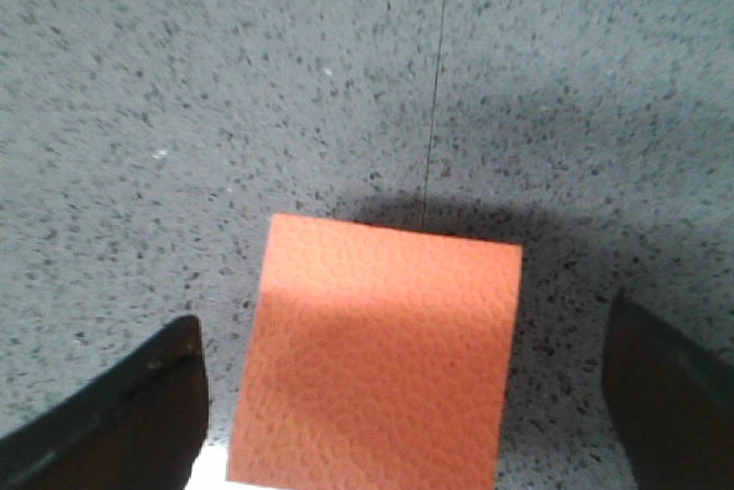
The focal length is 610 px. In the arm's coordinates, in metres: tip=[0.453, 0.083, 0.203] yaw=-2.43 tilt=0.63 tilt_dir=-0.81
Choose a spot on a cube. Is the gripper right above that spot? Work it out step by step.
Cube: at (379, 356)
Where the gripper would land: (413, 354)
Offset right in the picture ≈ -0.008 m
Offset up in the picture ≈ -0.001 m
Picture right, in the arm's axes = (cos(yaw), sin(yaw)) = (cos(-2.43), sin(-2.43)) = (-0.757, -0.653)
Picture up, in the arm's axes = (-sin(yaw), cos(yaw)) = (0.653, -0.757)
Move = offset right × picture right + offset up × picture up = -0.008 × (-0.757, -0.653) + (-0.001) × (0.653, -0.757) = (0.005, 0.006) m
Goal = tip + move = (0.453, 0.083) + (0.005, 0.006) = (0.458, 0.089) m
Length of the move = √(0.005² + 0.006²) = 0.008 m
Lined up (within 0.02 m)? 0.008 < 0.02, so yes
